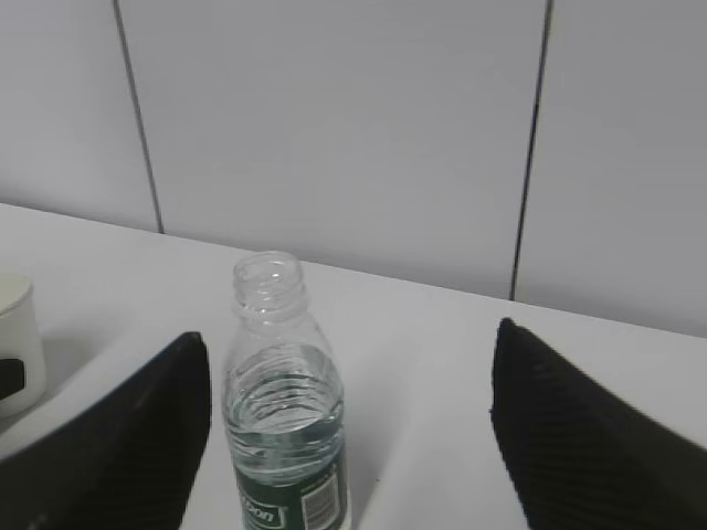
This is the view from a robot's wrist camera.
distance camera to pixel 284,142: 54.2 cm
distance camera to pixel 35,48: 61.0 cm
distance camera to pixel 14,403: 40.2 cm
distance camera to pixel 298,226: 58.8 cm
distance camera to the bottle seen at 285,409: 25.6 cm
